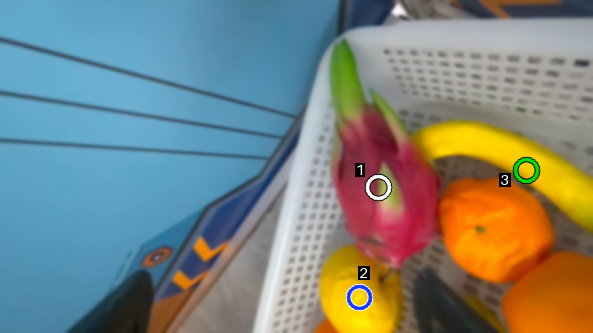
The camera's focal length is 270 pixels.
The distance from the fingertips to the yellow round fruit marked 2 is 7 inches.
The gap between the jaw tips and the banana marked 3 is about 8 inches.
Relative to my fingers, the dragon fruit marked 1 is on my right.
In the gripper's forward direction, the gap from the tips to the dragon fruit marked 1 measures 4 inches.
